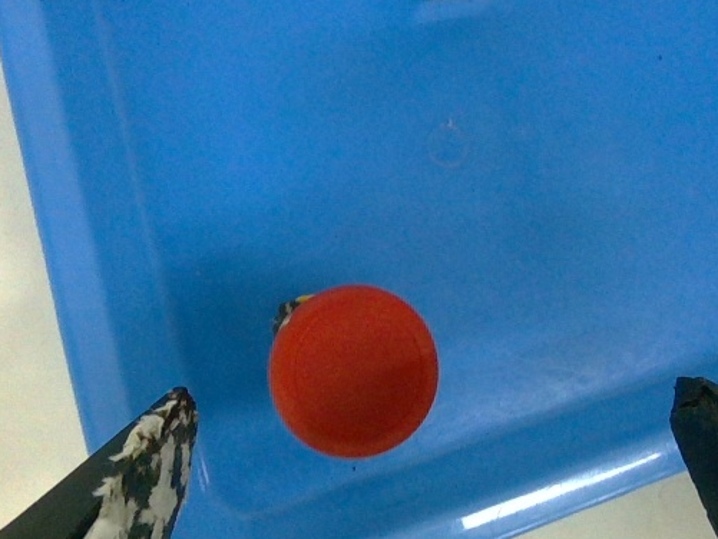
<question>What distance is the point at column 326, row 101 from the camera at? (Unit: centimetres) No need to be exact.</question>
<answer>22</answer>
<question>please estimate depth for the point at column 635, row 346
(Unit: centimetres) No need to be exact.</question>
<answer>22</answer>
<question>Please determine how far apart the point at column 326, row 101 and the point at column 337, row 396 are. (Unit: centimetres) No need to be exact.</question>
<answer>13</answer>
